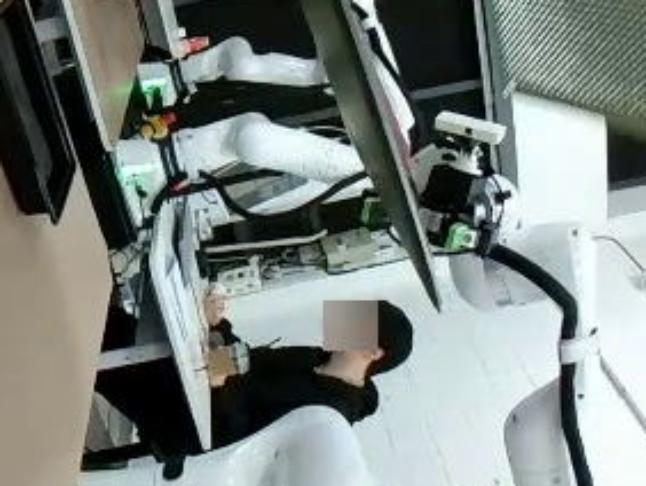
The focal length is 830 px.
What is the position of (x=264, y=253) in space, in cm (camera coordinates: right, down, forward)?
(-37.7, 6.5, 538.1)

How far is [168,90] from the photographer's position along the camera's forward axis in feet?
8.583

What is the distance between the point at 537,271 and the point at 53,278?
0.560 m

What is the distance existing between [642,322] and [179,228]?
8.932 ft

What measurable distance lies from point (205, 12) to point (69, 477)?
4204 mm

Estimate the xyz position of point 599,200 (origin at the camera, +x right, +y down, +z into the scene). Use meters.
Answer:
(1.759, -0.282, 5.103)

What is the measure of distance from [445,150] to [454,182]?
43 millimetres

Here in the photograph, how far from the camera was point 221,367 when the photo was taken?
2379 mm

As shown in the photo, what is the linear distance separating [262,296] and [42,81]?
431.6cm

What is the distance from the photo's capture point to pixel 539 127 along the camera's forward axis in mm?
4860

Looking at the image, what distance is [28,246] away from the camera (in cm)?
67.3

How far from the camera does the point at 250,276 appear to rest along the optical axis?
523.7 cm

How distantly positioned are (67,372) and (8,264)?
138 mm

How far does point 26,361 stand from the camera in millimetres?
610

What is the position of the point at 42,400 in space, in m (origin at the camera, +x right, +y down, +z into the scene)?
(-0.221, 0.123, 0.621)

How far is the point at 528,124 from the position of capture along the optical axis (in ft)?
15.890

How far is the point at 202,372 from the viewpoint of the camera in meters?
2.297

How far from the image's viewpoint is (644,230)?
489.4 centimetres
